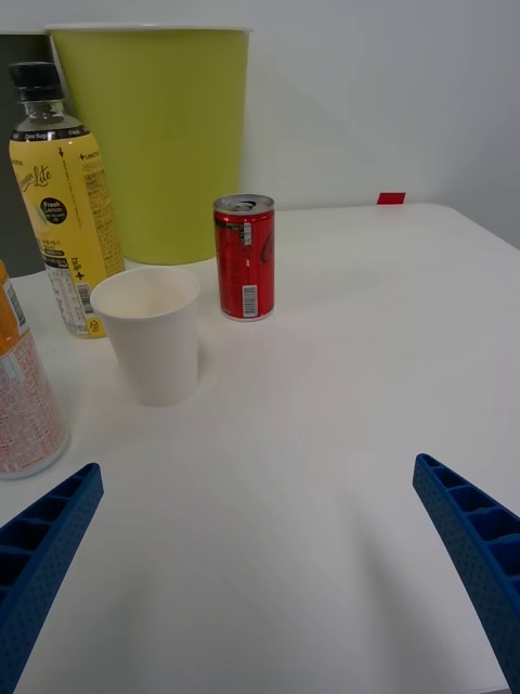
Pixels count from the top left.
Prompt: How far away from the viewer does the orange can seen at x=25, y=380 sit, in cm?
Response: 22.8 cm

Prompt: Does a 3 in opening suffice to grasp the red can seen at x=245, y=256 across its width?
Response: yes

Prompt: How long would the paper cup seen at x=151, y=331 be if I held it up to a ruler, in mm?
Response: 99 mm

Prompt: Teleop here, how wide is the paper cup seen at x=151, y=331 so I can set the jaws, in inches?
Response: 2.4 in

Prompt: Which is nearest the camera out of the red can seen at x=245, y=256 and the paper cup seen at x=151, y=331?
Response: the paper cup

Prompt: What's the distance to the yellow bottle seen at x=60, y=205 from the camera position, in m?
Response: 0.310 m

